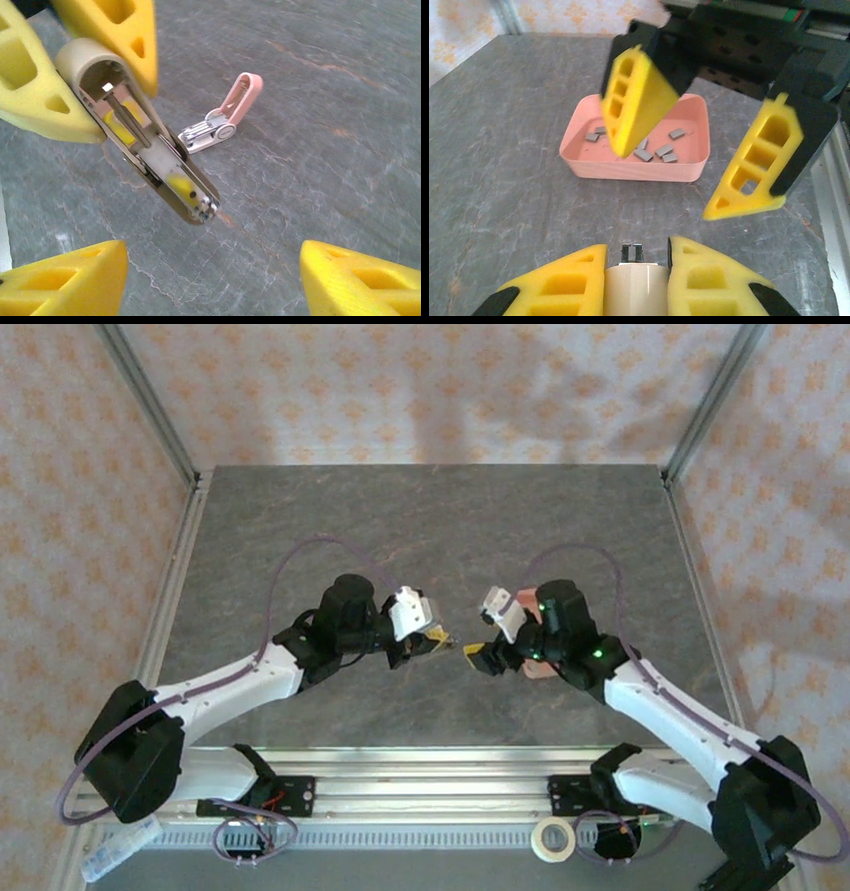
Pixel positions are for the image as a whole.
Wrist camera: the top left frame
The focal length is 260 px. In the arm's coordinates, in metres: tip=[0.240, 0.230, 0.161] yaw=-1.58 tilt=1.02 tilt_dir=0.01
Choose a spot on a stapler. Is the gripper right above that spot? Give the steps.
Stapler: at (148, 154)
Spot straight below the gripper: (218, 290)
Error right in the image ≈ -0.030 m
Error up in the image ≈ 0.045 m
Image right, in the arm's axes = (cos(yaw), sin(yaw)) = (cos(-1.58), sin(-1.58)) = (-0.009, -1.000)
Image up, in the arm's axes = (-sin(yaw), cos(yaw)) = (1.000, -0.009)
Move = error right × image right + error up × image up = -0.030 × (-0.009, -1.000) + 0.045 × (1.000, -0.009) = (0.045, 0.030) m
Goal = tip + move = (0.240, 0.230) + (0.045, 0.030) = (0.285, 0.260) m
Length of the move = √(0.045² + 0.030²) = 0.054 m
Lined up (within 0.02 m)? 0.054 ≥ 0.02, so no
